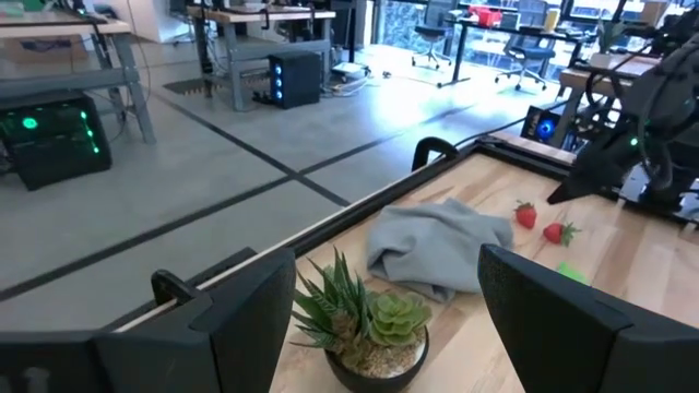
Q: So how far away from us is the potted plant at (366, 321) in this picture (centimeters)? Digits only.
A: 32.1
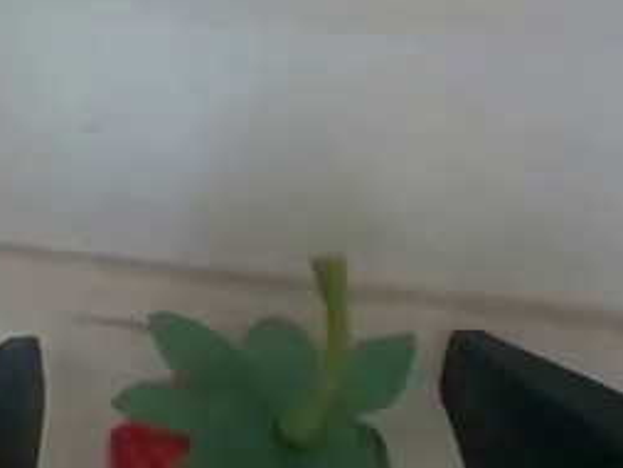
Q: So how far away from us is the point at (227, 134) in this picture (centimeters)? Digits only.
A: 11.5
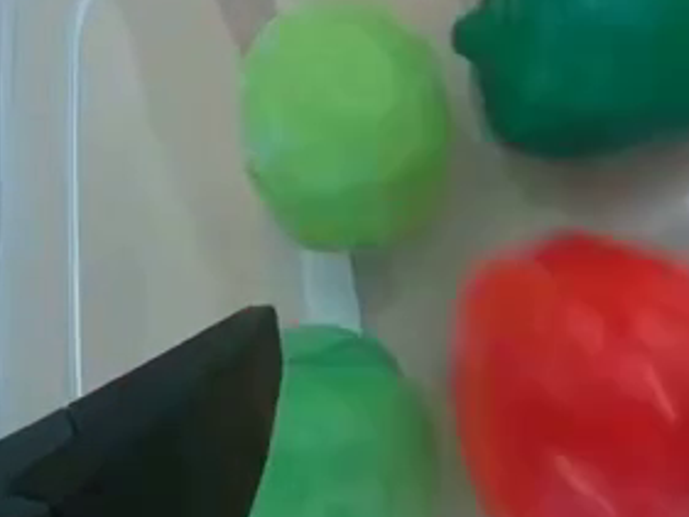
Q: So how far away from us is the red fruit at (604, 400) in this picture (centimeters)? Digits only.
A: 12.3
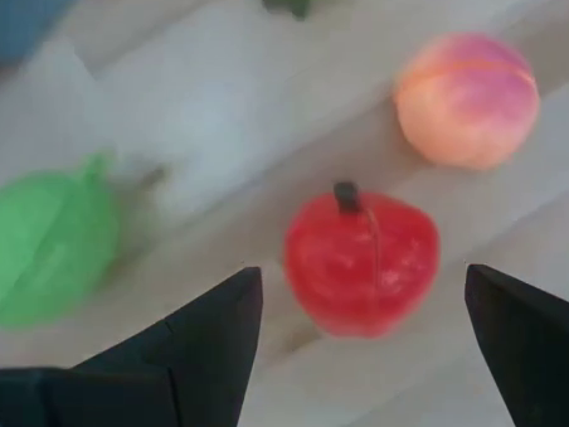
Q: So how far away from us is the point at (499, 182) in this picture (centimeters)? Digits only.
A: 18.1
